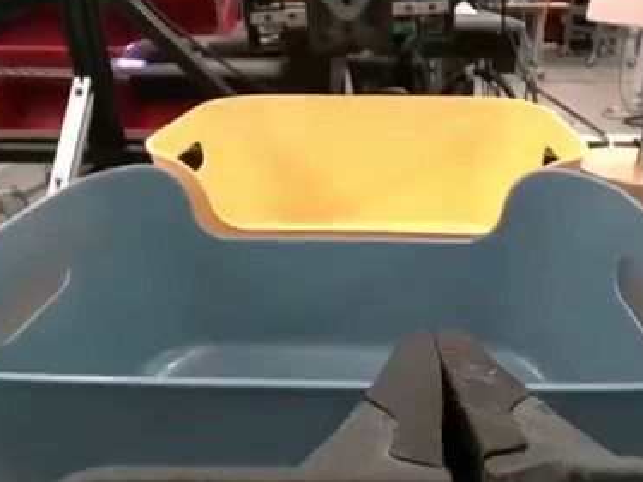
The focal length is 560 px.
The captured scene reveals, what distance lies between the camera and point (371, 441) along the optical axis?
0.206ft

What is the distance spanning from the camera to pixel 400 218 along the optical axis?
48.0 centimetres

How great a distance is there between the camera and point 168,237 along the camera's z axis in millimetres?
313

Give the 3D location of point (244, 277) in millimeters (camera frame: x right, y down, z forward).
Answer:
(-42, 20, 315)

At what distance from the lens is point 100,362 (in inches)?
11.33

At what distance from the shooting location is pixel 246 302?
32.3 cm

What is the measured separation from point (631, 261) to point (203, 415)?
0.659 ft

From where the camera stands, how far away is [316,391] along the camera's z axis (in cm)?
13.9

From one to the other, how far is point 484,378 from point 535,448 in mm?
20

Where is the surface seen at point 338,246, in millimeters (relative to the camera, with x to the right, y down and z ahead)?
(10, 3, 297)

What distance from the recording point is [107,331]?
0.970 feet

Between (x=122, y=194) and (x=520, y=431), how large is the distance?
0.269 m

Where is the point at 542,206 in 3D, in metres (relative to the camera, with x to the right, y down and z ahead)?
(0.117, -0.018, 0.287)

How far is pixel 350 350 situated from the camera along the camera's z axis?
1.076 ft

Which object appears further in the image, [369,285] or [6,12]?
[6,12]

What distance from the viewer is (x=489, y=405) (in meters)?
0.071

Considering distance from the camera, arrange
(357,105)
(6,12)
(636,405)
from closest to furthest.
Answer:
(636,405)
(357,105)
(6,12)

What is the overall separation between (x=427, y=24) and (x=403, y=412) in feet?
1.627

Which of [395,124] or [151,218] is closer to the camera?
[151,218]

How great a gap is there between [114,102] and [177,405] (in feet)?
2.062

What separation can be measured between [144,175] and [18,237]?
0.249ft

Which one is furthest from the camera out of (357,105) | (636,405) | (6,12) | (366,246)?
(6,12)

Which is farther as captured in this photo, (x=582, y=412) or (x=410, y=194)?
(x=410, y=194)
